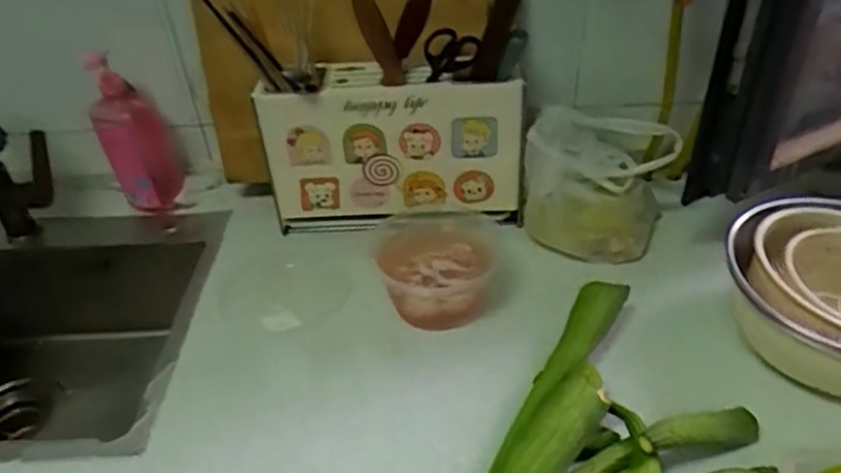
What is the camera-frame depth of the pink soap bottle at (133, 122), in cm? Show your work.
Edge pixels: (94, 52), (168, 210)
True size across the view ≈ 26.4 cm
Size in the image = √((168 - 94)² + (210 - 52)²) = 174 px
Focal length ≈ 660 px
Depth = focal length × true size / size in the image = 660 × 26.4 / 174 = 100.1 cm
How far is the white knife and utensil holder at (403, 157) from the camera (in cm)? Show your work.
Edge pixels: (263, 147), (522, 134)
True size across the view ≈ 36.8 cm
Size in the image = √((522 - 263)² + (147 - 134)²) = 259 px
Depth = focal length × true size / size in the image = 660 × 36.8 / 259 = 93.8 cm
